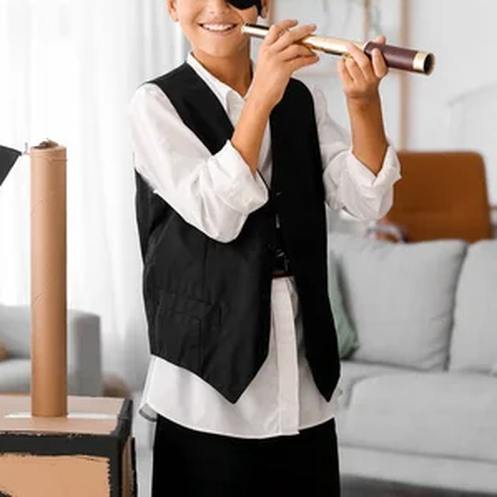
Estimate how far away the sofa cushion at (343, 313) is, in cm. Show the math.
Edges: (331, 252), (350, 356)
Real size ≈ 35.6 cm
Apparent size = sqrt((350 - 331)^2 + (356 - 252)^2) = 106 px
Focal length ≈ 1430 px
Distance = focal length * real size / apparent size = 1430 * 35.6 / 106 = 480.3 cm
